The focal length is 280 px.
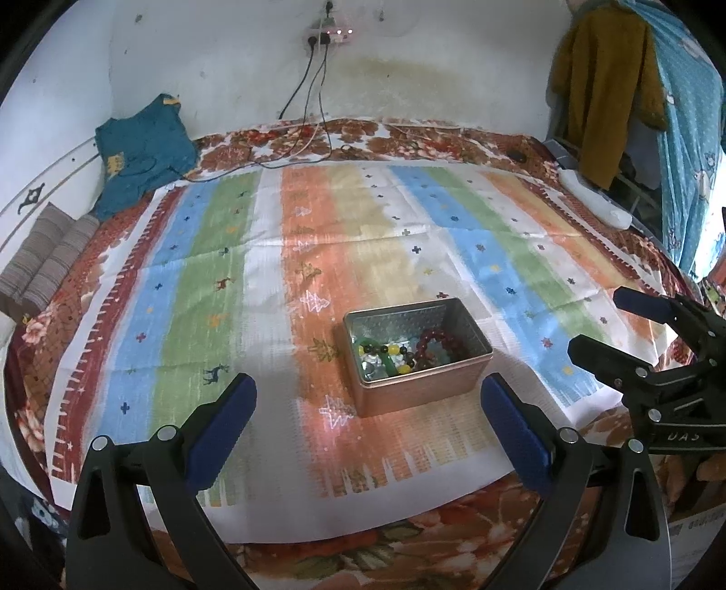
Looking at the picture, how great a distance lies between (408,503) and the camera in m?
0.20

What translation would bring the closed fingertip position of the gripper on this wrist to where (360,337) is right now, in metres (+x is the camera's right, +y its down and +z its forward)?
(-0.009, 0.009, 0.188)

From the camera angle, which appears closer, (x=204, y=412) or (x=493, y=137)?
(x=204, y=412)

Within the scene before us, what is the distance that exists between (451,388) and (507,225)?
0.49m

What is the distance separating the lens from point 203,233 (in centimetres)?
48.7

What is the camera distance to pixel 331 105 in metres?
0.92

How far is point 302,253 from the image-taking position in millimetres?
461

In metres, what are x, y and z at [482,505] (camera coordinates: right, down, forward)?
(0.104, 0.186, 0.186)

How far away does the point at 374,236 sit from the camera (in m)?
0.51

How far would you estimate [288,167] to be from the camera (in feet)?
2.39

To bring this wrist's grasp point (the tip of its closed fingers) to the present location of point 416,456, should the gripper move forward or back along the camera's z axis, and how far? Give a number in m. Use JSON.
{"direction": "forward", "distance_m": 0.107}

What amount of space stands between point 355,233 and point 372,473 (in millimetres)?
406

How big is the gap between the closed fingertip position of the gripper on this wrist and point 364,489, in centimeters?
16.0

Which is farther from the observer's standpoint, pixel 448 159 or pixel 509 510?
pixel 448 159

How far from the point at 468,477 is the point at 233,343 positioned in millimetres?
307

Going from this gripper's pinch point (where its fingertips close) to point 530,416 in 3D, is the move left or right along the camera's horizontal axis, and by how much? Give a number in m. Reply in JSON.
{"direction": "right", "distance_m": 0.054}

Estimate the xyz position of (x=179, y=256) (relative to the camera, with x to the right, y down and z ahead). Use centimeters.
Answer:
(-35.5, -8.1, 43.4)

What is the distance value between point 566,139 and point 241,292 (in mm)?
1600

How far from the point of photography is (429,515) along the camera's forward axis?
0.18 m

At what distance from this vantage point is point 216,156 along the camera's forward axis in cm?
77.2

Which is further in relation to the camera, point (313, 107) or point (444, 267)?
point (313, 107)

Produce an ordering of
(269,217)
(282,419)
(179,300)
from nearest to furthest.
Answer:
(282,419), (179,300), (269,217)

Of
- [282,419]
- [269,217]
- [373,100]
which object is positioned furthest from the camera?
[373,100]

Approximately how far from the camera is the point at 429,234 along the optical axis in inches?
20.56

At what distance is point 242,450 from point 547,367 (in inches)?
15.47

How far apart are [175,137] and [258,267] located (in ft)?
2.72

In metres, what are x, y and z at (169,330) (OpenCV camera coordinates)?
(-0.282, 0.043, 0.321)
